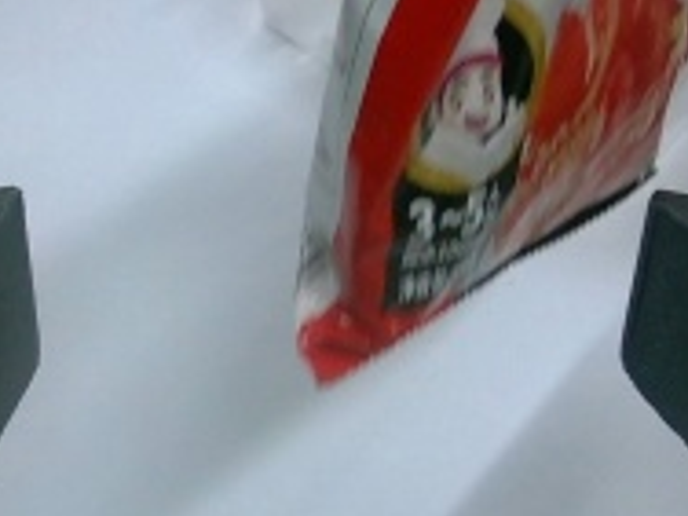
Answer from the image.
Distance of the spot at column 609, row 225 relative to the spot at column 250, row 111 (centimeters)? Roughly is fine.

18

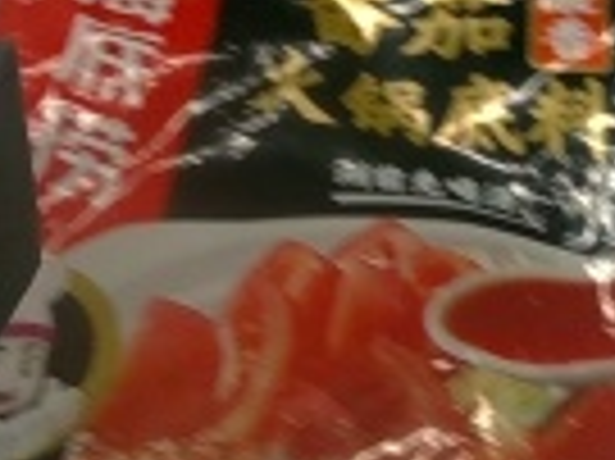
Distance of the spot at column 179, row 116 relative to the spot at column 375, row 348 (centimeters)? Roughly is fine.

6

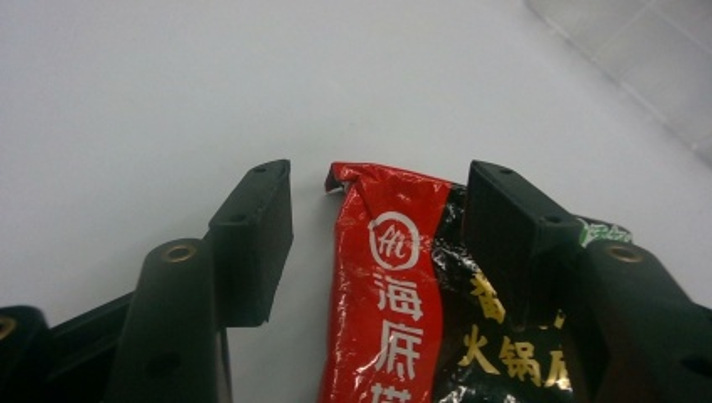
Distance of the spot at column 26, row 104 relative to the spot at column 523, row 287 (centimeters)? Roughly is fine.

21

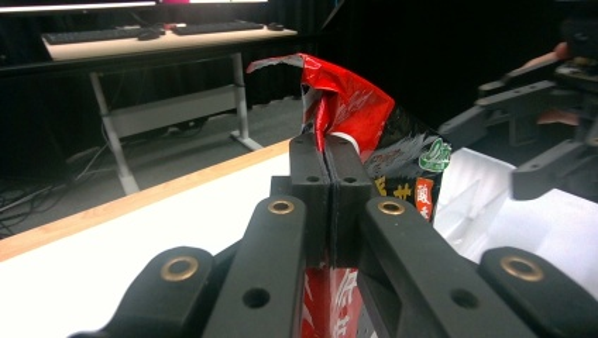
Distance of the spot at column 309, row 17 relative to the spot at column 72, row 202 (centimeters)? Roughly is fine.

202

